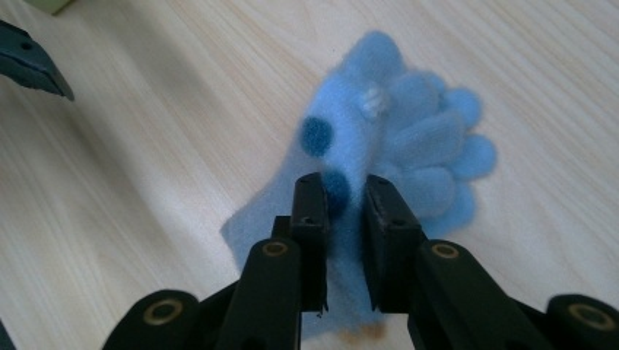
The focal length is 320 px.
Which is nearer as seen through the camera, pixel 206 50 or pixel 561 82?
pixel 561 82

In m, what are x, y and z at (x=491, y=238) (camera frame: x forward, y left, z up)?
(0.147, -0.085, -0.030)

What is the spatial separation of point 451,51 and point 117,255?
0.210 metres

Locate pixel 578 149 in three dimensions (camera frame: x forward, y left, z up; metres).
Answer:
(0.147, -0.126, 0.012)

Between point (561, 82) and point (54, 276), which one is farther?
point (54, 276)

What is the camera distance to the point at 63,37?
201 millimetres

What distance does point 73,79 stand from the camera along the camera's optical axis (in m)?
0.196

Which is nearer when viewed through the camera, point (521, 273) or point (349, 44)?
point (521, 273)

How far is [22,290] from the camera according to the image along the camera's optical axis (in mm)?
180

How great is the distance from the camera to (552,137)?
0.149 m

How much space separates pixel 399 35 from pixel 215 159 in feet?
0.391

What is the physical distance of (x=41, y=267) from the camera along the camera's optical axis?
0.593 ft

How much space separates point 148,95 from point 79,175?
0.204 ft

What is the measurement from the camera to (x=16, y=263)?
18.4cm

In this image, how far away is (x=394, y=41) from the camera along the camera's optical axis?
0.549 ft

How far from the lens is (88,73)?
7.67 inches

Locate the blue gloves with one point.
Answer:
(387, 146)

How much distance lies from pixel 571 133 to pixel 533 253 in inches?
2.34
